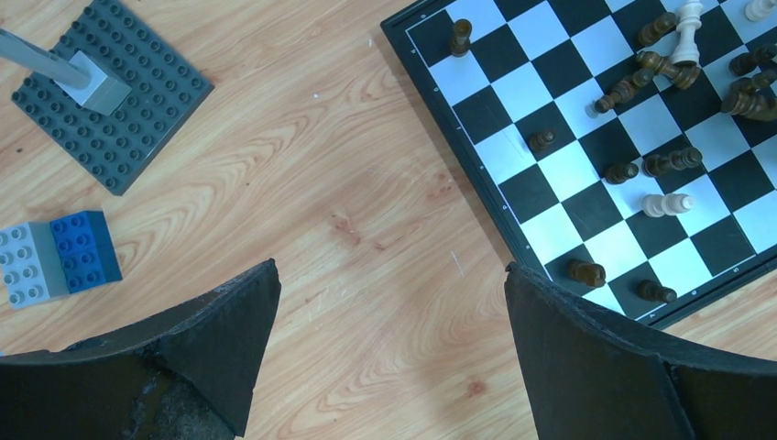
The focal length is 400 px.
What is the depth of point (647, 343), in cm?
7.8
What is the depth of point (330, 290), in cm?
33.5
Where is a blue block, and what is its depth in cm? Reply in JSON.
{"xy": [90, 266], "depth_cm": 32.6}
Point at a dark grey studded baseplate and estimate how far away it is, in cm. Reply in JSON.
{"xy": [114, 144], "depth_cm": 33.8}
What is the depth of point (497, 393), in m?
0.33
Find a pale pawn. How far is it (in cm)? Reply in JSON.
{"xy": [673, 203], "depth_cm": 26.7}
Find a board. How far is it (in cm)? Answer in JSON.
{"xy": [554, 49], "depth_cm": 30.6}
